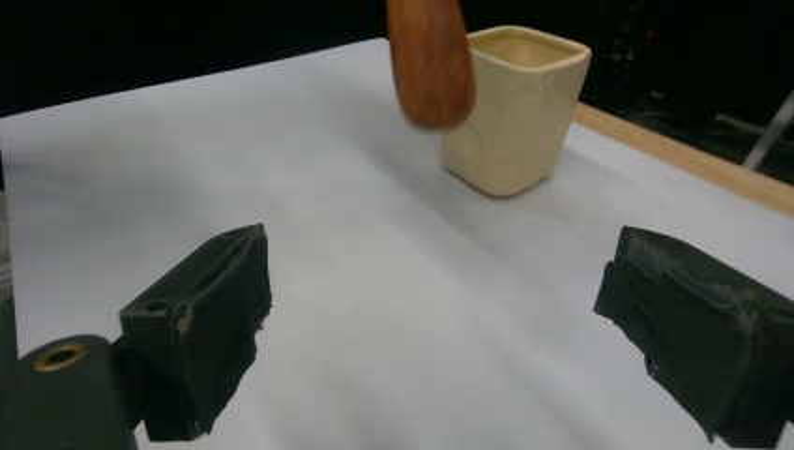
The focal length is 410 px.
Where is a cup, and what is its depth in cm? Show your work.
Position in the image: (502, 147)
Opposite edges: (492, 195), (533, 30)
Size in the image = sqrt((533 - 492)^2 + (195 - 30)^2) = 170 px
True size ≈ 13.7 cm
Depth = focal length * true size / size in the image = 410 * 13.7 / 170 = 33.0 cm
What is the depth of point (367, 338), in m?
0.237
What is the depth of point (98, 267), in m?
0.275
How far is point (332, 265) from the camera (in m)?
0.280
